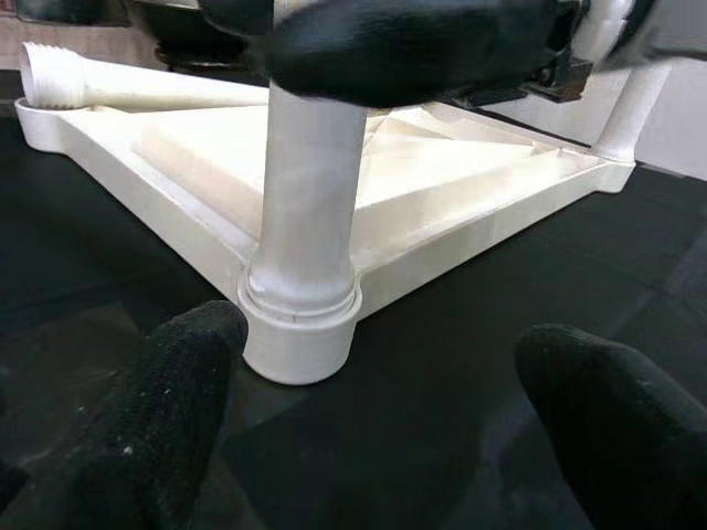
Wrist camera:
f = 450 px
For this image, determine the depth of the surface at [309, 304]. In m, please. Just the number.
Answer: 0.18
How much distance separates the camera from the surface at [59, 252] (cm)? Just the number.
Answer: 25
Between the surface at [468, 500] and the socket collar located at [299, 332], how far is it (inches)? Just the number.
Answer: 3
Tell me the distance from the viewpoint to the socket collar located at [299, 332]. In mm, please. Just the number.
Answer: 180
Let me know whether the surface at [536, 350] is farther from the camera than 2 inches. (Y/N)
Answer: Y.
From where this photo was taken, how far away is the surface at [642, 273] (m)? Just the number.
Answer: 0.35
